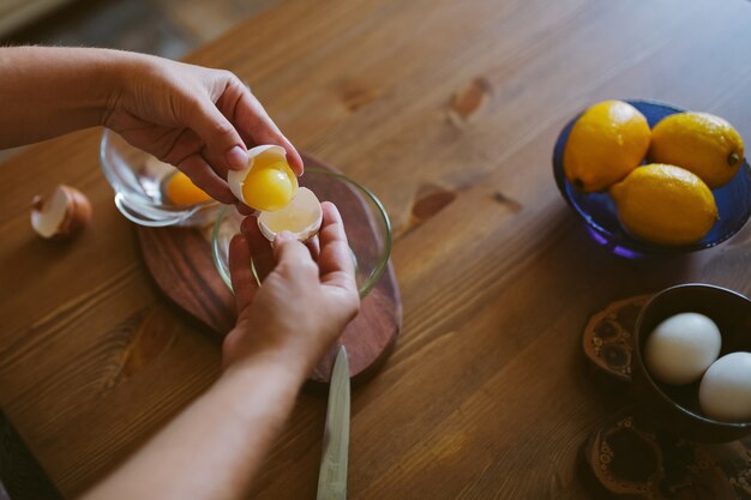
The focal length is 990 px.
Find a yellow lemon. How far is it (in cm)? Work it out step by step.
Pixel: (665, 205)
Opposite edges: (610, 191), (716, 217)
Apparent span = √((716 - 610)² + (217 - 191)²) = 109 px
True span ≈ 7.8 cm
Distance = focal length × true span / apparent span = 990 × 7.8 / 109 = 70.8 cm
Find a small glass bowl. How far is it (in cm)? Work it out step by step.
Pixel: (355, 226)
Opposite edges: (214, 230), (389, 226)
Apparent span = √((389 - 214)² + (230 - 226)²) = 175 px
True span ≈ 13.6 cm
Distance = focal length × true span / apparent span = 990 × 13.6 / 175 = 76.9 cm
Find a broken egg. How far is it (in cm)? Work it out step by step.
Pixel: (264, 179)
Opposite edges: (240, 200), (286, 160)
Apparent span = √((286 - 240)² + (200 - 160)²) = 61 px
True span ≈ 4.3 cm
Distance = focal length × true span / apparent span = 990 × 4.3 / 61 = 69.8 cm
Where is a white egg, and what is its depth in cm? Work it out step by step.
Pixel: (682, 348)
Opposite edges: (649, 372), (716, 325)
Apparent span = √((716 - 649)² + (372 - 325)²) = 82 px
True span ≈ 5.3 cm
Distance = focal length × true span / apparent span = 990 × 5.3 / 82 = 64.0 cm
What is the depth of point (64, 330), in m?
0.758
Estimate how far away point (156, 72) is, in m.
0.711
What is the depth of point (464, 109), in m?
0.851
